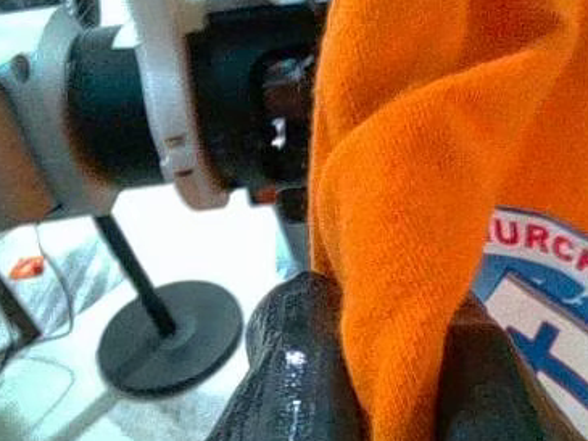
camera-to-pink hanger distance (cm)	Not in this picture.
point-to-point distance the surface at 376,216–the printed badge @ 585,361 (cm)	9
